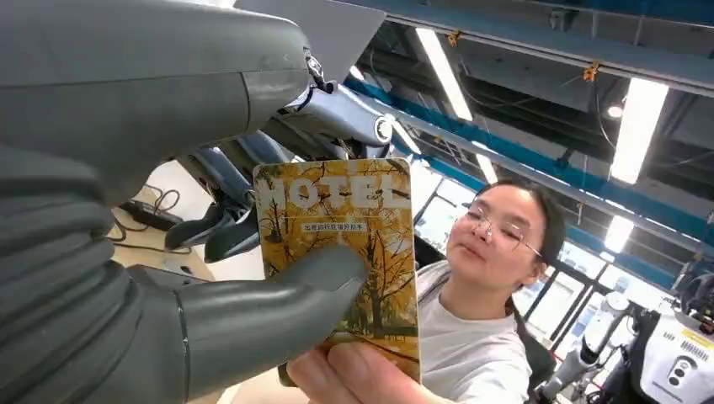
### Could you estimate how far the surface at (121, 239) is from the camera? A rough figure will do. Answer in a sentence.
The depth is 0.63 meters.

